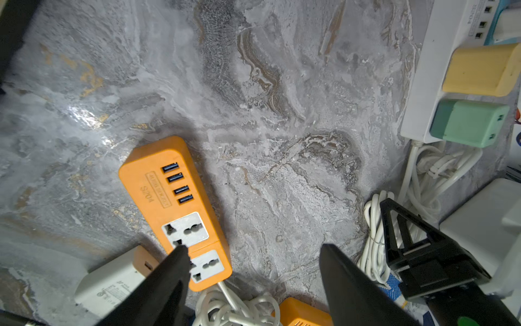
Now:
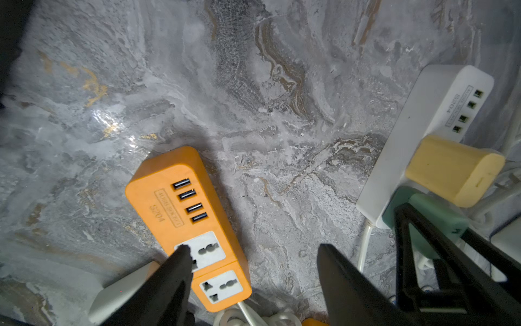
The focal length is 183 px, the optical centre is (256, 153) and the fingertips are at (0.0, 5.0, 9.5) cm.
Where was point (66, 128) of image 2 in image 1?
[62, 115]
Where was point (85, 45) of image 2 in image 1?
[85, 41]
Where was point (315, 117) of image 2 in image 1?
[289, 114]
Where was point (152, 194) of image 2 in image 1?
[143, 176]
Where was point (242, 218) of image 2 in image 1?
[225, 204]
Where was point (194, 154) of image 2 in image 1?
[182, 143]
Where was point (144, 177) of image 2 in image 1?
[136, 160]
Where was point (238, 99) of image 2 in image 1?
[221, 95]
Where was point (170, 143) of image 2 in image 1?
[159, 132]
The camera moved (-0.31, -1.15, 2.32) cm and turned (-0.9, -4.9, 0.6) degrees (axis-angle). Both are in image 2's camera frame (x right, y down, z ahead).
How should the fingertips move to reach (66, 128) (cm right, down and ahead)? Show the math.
Same point in image 1: (62, 115)
Lens distortion: small
Corrected for the turn = (62, 115) rotated by (0.9, 4.9, -0.6) degrees = (92, 117)
Disparity in x = 92 - 66 = 26 px
Pixels from centre = 92 - 256 = -164 px
Depth = (focal length · move right - pixels from centre · move ahead) / disparity = (183 · (-0.31) - (-164) · 2.32) / 26 = (-56.73 - (-380.48)) / 26 = 323.75 / 26 = 12.5 cm
Right of the camera = (x - centre x) · depth / focal length = (66 - 256) · 12.5 / 183 = -13.0 cm
Down from the camera = (y - centre y) · depth / focal length = (128 - 153) · 12.5 / 183 = -1.7 cm
From the fingertips = (right, down, depth) - fingertips = (-13.0, -1.7, 12.5) - (0.0, 5.0, 9.5) = (-13.0, -6.7, 3.0) cm
Is that point where the fingertips would close? no
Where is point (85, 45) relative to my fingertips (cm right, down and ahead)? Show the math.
Same point in image 1: (85, 41)
Lens distortion: small
Corrected for the turn = (85, 41) rotated by (0.9, 4.9, -0.6) degrees = (110, 47)
Disparity in x = 110 - 85 = 25 px
Pixels from centre = 110 - 256 = -146 px
Depth = (focal length · move right - pixels from centre · move ahead) / disparity = (183 · (-0.31) - (-146) · 2.32) / 25 = (-56.73 - (-338.72)) / 25 = 281.99 / 25 = 11.3 cm
Right of the camera ≈ -10.6 cm
Down from the camera ≈ -6.3 cm
From the fingertips = (right, down, depth) - fingertips = (-10.6, -6.3, 11.3) - (0.0, 5.0, 9.5) = (-10.6, -11.3, 1.8) cm
Is that point where the fingertips would close? no
